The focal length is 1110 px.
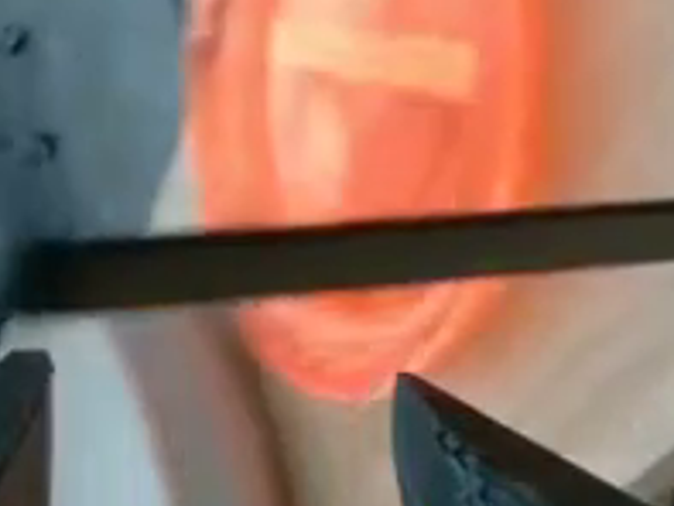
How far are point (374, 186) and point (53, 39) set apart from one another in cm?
356.0

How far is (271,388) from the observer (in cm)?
30.6

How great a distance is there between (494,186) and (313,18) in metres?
0.085

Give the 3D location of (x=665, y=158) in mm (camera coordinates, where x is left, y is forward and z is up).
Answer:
(-57, 215, 17)

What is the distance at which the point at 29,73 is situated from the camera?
3926 millimetres

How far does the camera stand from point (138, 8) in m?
2.919

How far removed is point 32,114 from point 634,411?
12.798ft

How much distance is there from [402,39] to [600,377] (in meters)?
0.093

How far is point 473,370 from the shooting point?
268 mm

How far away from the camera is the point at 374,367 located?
26.2 cm

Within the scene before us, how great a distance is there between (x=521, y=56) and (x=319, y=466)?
0.124m

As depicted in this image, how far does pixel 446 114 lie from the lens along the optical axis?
0.262 m

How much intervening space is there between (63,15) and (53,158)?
1.662ft

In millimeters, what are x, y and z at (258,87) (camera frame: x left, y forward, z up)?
(23, 315, 47)

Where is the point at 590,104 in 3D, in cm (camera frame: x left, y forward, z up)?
(-4.7, 22.7, 2.9)

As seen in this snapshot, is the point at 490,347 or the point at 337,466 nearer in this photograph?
the point at 490,347

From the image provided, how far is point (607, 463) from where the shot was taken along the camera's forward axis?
0.236m

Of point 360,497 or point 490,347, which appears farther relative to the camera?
point 360,497

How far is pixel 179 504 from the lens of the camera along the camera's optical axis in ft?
0.904

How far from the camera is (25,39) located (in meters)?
3.943
